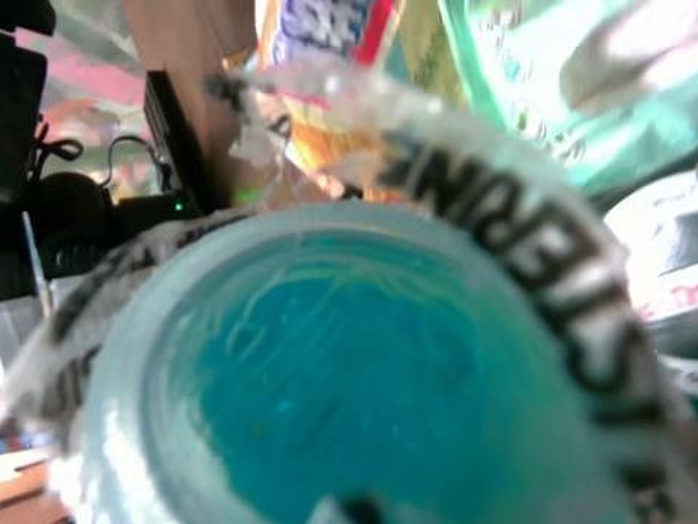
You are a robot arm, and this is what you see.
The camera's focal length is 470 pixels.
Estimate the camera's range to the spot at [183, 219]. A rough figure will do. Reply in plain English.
0.44 m.
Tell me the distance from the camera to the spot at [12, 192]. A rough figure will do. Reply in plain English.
Close to 0.24 m.
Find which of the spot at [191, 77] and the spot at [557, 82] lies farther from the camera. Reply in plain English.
The spot at [191, 77] sits farther back.
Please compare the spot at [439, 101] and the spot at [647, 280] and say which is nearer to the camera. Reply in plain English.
The nearer one is the spot at [647, 280].
